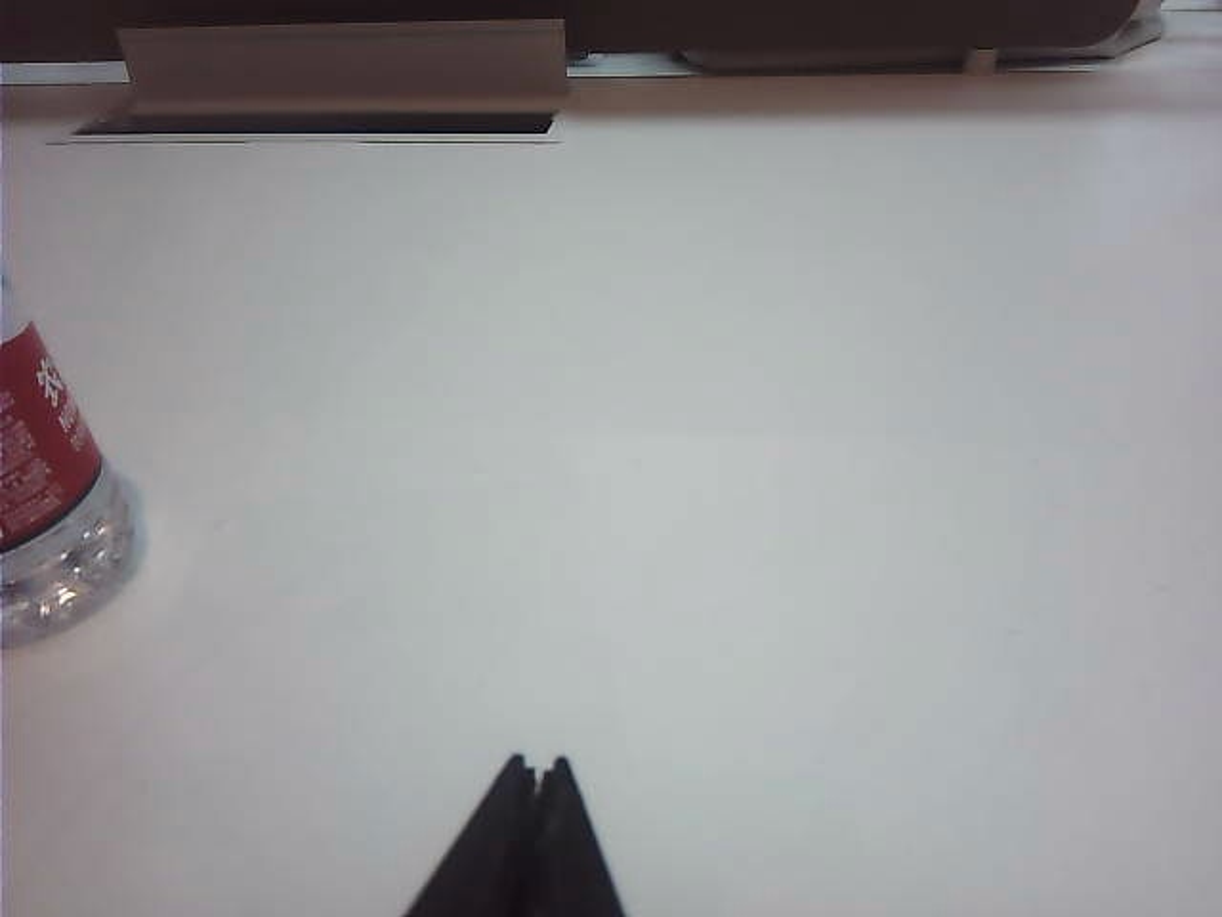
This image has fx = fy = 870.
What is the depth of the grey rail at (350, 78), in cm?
72.5
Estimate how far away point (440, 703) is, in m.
0.24
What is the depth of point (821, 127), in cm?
60.0
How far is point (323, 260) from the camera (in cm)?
47.0
